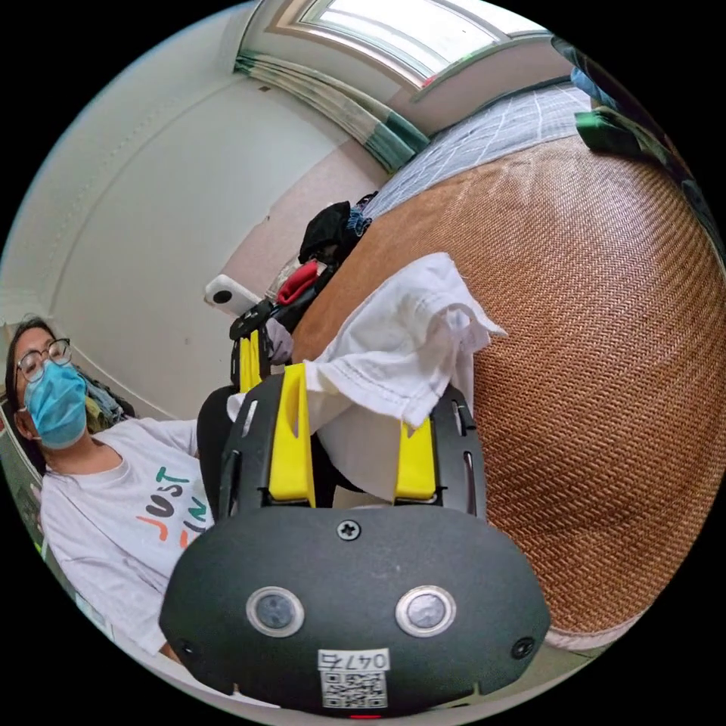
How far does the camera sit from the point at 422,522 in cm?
4.5

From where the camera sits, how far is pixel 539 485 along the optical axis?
92 mm

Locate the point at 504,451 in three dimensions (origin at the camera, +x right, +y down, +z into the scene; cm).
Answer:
(9.5, 5.6, 12.1)

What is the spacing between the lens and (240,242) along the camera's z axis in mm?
1238

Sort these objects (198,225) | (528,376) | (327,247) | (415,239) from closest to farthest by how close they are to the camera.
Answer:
(528,376), (415,239), (327,247), (198,225)

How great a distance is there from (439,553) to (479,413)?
0.132m

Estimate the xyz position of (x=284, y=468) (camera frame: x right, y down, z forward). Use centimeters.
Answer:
(-2.7, 3.3, 6.4)

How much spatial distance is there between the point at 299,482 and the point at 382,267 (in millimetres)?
469

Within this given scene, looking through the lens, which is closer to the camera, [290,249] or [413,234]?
[413,234]

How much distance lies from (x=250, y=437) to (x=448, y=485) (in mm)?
73

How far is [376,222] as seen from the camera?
742mm

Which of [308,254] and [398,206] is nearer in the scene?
[398,206]

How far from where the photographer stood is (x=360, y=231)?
2.558 ft

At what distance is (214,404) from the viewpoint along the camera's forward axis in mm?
311

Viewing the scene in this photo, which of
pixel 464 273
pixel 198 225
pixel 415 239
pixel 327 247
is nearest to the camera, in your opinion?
pixel 464 273

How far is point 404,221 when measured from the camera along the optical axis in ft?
1.640

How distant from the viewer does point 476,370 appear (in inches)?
6.58

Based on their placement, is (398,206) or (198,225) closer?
(398,206)

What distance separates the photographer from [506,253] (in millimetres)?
191

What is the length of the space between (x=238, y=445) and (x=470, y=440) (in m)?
0.089

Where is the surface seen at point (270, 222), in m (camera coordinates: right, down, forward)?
(-0.722, -1.105, 1.296)

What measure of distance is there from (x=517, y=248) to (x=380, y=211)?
32.85 inches

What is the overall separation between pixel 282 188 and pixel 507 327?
76.31 inches
